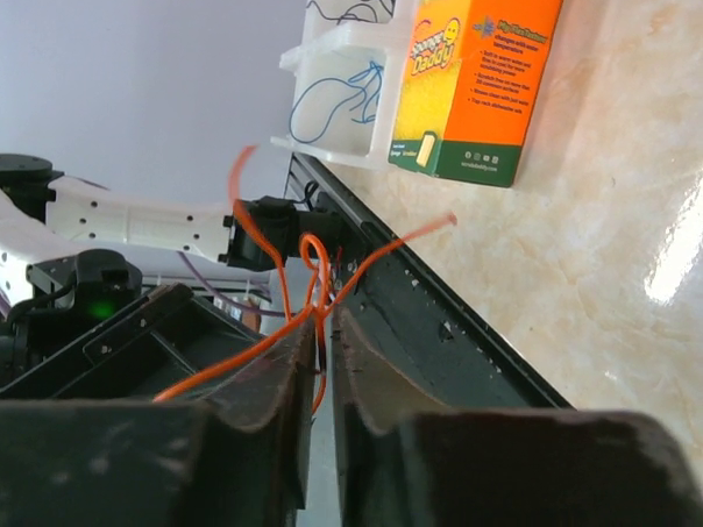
How far must the fingertips go to be at the orange-green box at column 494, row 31?
A: 16 cm
B: 12 cm
C: 32 cm
D: 23 cm
D
